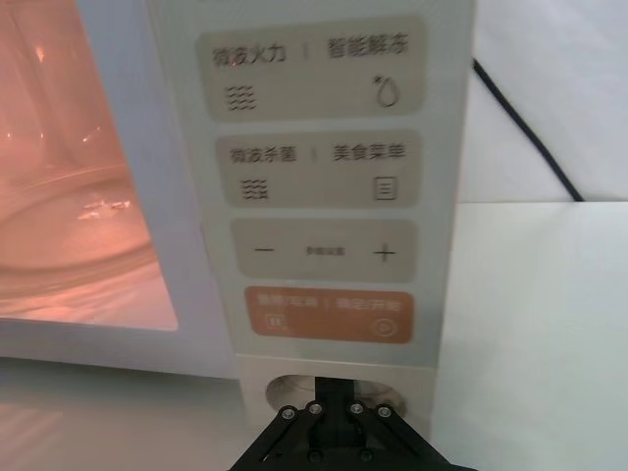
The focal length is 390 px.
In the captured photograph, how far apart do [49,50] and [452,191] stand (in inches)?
20.11

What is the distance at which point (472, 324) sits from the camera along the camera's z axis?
0.821 feet

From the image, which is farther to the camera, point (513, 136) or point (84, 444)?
point (513, 136)

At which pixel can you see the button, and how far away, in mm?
(295, 390), 170 mm

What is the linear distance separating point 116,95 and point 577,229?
1.216ft

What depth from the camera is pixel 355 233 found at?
11.8cm

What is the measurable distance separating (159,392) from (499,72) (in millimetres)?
369

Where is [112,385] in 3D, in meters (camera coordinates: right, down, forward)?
(-0.119, 0.087, 0.228)

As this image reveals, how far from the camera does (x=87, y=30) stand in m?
0.102

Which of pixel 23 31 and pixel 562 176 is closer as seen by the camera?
pixel 562 176

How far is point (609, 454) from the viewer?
17.3 centimetres

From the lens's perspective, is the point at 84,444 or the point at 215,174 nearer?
the point at 215,174

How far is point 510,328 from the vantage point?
244 millimetres

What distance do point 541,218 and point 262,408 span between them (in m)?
0.318

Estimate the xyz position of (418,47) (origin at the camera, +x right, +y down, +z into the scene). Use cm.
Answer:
(2.5, -4.5, 9.1)

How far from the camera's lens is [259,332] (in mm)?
146

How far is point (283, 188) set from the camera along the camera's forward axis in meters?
0.115

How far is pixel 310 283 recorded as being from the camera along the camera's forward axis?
0.130m
